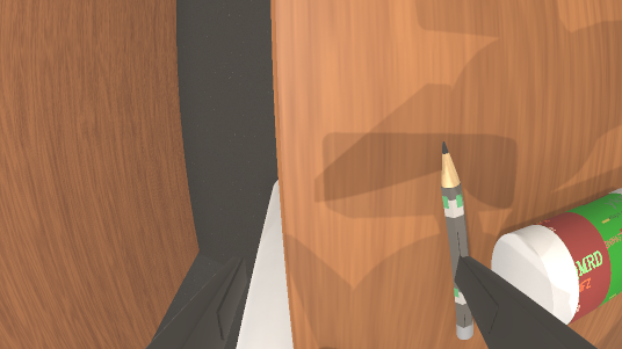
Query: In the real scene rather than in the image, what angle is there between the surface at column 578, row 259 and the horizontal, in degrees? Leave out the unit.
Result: 48
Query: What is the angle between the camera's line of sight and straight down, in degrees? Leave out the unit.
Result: 17
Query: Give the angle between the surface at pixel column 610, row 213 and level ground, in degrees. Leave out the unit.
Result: 75
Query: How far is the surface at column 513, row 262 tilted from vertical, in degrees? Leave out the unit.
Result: 0
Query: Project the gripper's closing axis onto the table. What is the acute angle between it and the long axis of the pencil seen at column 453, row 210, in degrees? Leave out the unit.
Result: 73
